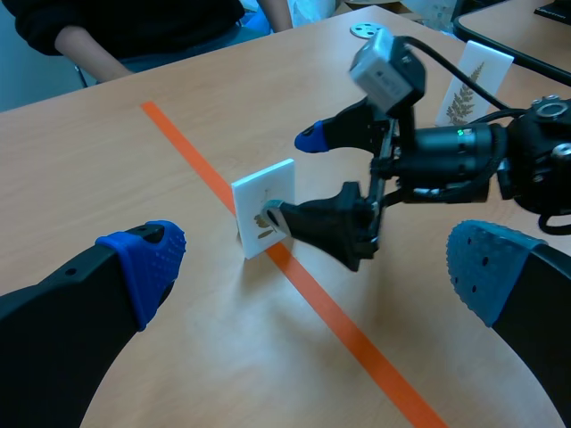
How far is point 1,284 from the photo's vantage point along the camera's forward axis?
318 mm

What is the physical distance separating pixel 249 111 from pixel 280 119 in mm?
50

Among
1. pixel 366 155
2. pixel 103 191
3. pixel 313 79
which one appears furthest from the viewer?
pixel 313 79

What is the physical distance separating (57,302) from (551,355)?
10.7cm

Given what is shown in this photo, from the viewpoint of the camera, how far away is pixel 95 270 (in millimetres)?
78

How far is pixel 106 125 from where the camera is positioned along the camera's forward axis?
0.479 meters

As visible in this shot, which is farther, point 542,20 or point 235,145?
point 542,20

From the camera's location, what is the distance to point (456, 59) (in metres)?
0.643

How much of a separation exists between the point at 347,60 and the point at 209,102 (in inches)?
10.54

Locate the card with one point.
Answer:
[265,218]

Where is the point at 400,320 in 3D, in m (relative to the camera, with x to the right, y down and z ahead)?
(0.098, 0.087, 0.307)

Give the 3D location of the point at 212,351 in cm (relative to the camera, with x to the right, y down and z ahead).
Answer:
(-6.2, 10.6, 28.5)

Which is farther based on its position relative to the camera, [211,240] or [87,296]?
[211,240]

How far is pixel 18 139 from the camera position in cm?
45.3

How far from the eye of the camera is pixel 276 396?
0.867 feet

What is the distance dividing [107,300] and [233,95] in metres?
0.502

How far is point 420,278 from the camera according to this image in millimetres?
335

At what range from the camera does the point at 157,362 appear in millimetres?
278
